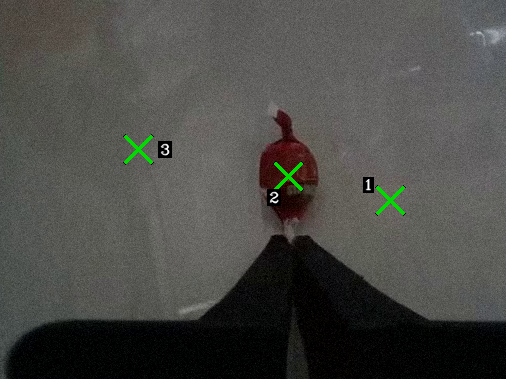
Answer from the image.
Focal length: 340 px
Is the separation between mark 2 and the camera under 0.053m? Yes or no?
no
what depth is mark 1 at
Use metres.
0.105m
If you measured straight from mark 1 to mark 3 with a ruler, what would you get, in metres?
0.084m
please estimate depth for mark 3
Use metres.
0.117m
